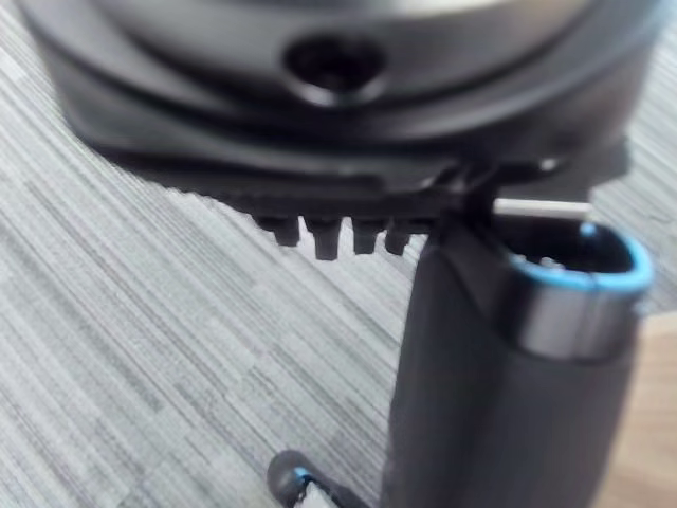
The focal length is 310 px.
Looking through the camera, point (127, 237) is about 516 mm away.
Relative to point (243, 206), point (218, 342) is further back by 426 mm.
The camera is separated from point (298, 346) by 505 mm.
